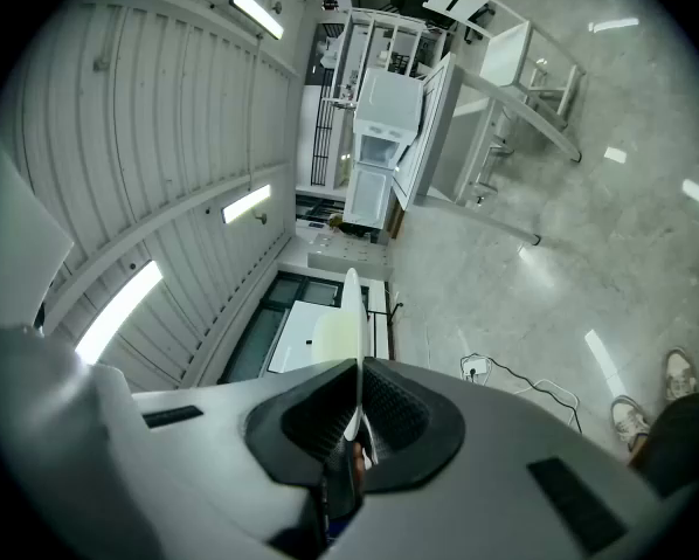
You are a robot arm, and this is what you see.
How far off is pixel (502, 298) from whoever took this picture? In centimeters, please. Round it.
Depth: 87 centimeters.
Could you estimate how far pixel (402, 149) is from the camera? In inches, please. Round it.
The camera is 27 inches from pixel (402, 149).
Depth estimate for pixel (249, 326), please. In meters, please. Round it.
I'd say 3.10 meters.
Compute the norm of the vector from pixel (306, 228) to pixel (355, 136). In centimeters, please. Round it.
Somewhere around 488 centimeters.
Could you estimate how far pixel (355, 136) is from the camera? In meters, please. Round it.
It's roughly 0.65 meters from the lens.
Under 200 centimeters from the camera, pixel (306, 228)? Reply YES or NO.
NO.
